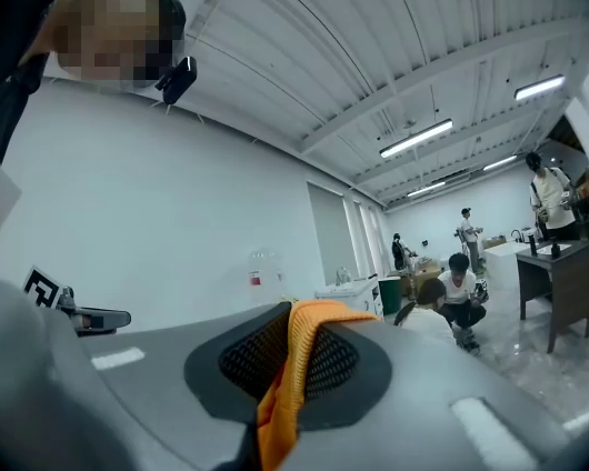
Comparing the surface at x=430, y=152 and the surface at x=156, y=234, the more distant object is the surface at x=430, y=152.
The depth at the surface at x=405, y=140 is 6 ft.
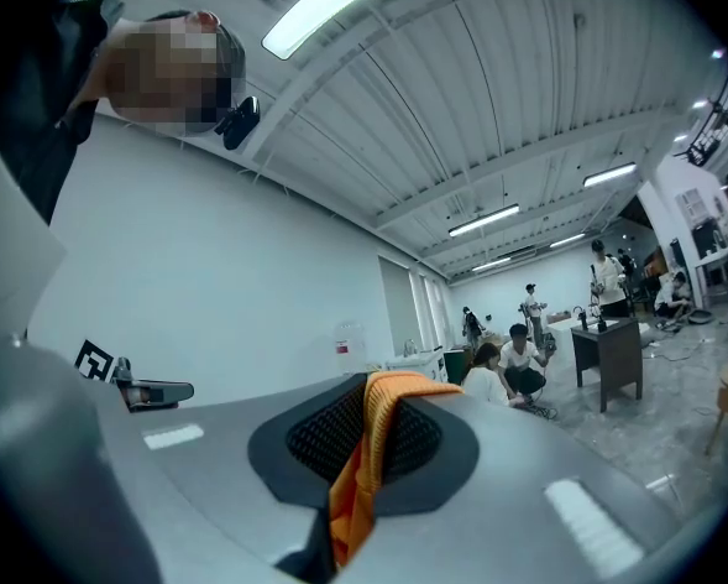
Comparing the surface at x=347, y=144 and the surface at x=402, y=253, the more distant object is the surface at x=402, y=253.
The depth at the surface at x=221, y=386 is 3 ft.
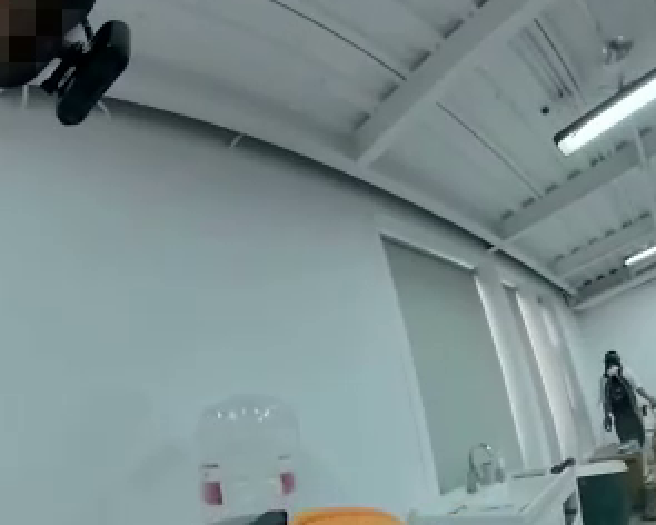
Comparing the surface at x=463, y=190 and the surface at x=130, y=359, the more distant object is the surface at x=463, y=190.
The depth at the surface at x=167, y=268 is 4 ft.
